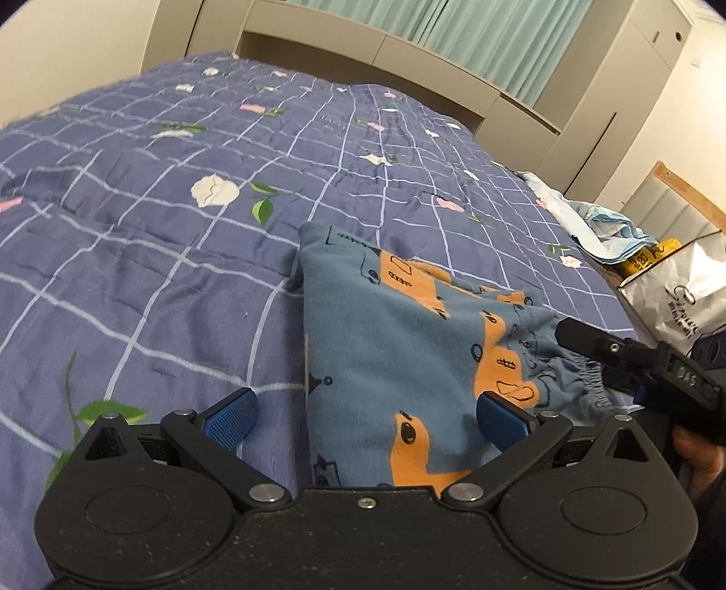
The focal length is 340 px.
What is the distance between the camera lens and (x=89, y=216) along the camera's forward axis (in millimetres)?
176

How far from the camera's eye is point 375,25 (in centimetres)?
152.2

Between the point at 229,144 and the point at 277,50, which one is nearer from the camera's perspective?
the point at 229,144

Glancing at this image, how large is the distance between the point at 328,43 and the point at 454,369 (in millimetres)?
1781

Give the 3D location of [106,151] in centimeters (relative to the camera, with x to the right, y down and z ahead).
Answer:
(-24.3, -15.1, 21.8)

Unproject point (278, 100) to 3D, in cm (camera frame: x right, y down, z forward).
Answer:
(-17.5, -41.4, 54.8)

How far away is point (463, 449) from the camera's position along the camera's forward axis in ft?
0.434

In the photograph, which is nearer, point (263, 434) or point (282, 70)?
point (263, 434)

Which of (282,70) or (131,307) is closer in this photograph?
(131,307)

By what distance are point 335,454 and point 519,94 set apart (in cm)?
253.6

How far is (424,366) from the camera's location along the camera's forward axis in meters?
0.153

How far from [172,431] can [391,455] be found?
7.8 centimetres

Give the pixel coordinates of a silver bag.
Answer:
[681, 291]

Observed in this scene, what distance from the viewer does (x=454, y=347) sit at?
0.166 metres

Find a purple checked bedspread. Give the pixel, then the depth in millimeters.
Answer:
[182, 204], 220 millimeters

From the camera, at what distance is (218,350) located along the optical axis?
0.523 ft

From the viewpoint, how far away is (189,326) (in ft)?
0.535

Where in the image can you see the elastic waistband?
(586, 377)

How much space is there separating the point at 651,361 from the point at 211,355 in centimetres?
23.7

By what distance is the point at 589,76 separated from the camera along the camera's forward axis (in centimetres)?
133.9
